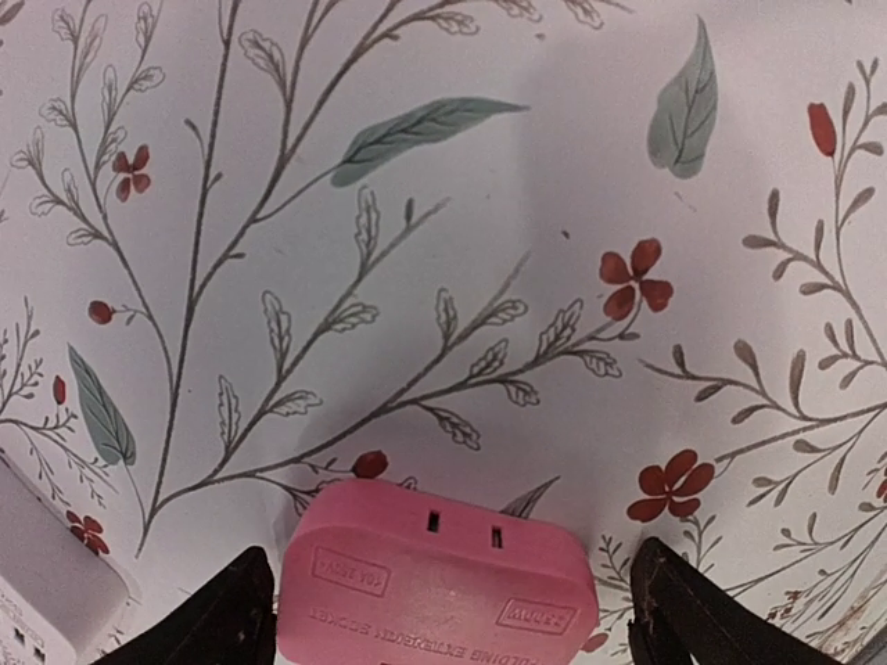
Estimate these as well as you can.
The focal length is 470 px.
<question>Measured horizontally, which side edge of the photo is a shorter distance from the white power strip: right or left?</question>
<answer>left</answer>
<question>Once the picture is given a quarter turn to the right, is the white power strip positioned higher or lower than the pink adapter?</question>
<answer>higher</answer>
